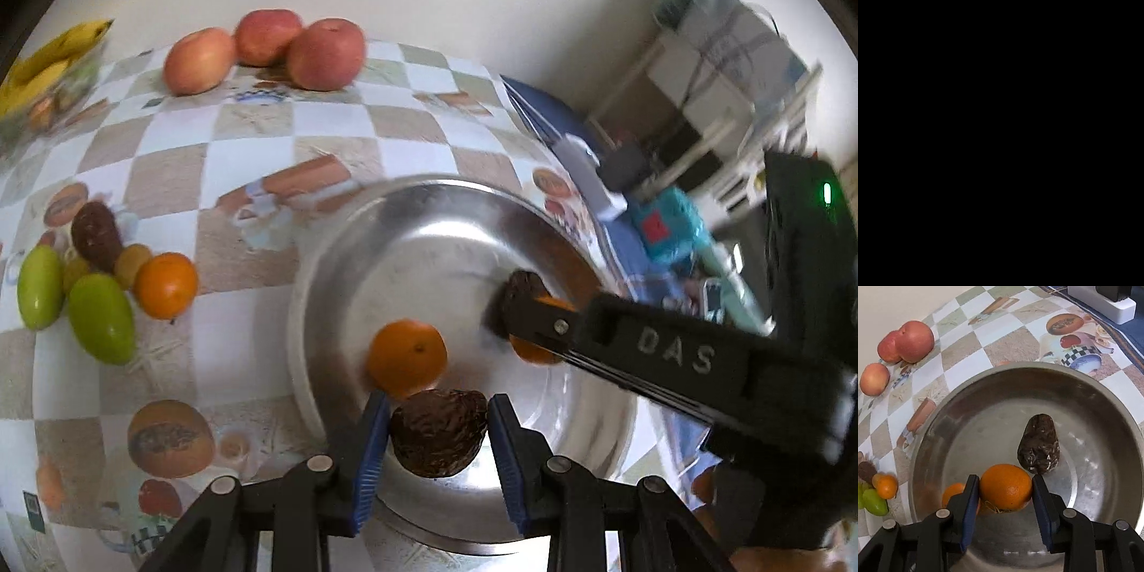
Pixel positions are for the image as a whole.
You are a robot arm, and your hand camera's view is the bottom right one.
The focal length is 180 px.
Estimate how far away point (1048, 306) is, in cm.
21.3
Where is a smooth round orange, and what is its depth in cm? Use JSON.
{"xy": [1005, 487], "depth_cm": 10.4}
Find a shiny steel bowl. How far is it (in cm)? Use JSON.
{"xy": [1116, 414], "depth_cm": 12.8}
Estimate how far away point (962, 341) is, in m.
0.253
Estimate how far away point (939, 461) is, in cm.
19.8
